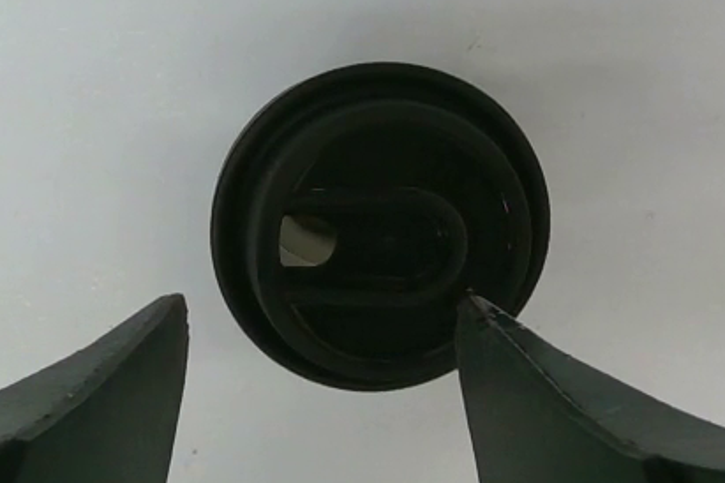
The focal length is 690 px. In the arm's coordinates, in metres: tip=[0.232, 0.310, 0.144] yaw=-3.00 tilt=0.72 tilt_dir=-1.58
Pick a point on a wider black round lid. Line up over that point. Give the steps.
Wider black round lid: at (381, 194)
Going straight down, the gripper lands at: (310, 286)
Error right in the picture ≈ 0.017 m
Error up in the picture ≈ 0.022 m
Picture right, in the arm's axes = (cos(yaw), sin(yaw)) = (cos(-3.00), sin(-3.00)) = (-0.990, -0.141)
Picture up, in the arm's axes = (-sin(yaw), cos(yaw)) = (0.141, -0.990)
Move = error right × picture right + error up × picture up = 0.017 × (-0.990, -0.141) + 0.022 × (0.141, -0.990) = (-0.014, -0.024) m
Target = tip + move = (0.232, 0.310) + (-0.014, -0.024) = (0.218, 0.286) m
Length of the move = √((-0.014)² + (-0.024)²) = 0.028 m
Lined up already (within 0.02 m)? 0.028 ≥ 0.02, so no
